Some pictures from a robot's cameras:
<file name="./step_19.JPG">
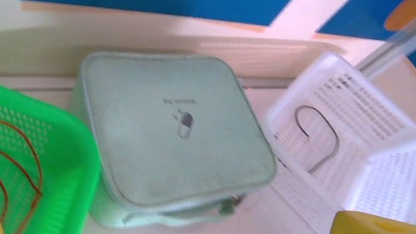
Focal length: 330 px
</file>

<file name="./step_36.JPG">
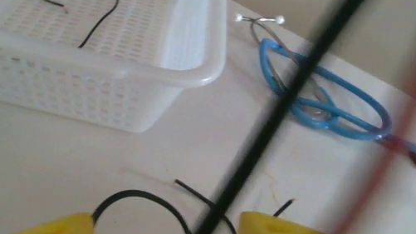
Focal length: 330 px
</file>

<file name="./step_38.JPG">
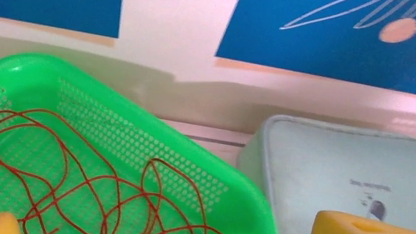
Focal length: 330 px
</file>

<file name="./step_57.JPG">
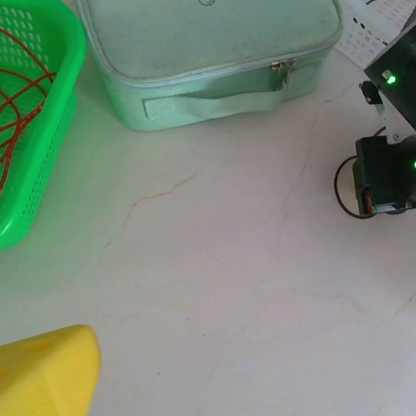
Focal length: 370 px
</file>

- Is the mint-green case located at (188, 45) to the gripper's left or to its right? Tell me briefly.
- Hmm, left.
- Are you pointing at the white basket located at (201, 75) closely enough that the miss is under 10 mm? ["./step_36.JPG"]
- no
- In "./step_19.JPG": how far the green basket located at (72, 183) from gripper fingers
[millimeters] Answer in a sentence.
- It's 283 mm.
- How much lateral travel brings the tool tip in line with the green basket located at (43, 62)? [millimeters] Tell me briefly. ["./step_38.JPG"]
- Roughly 147 mm to the left.
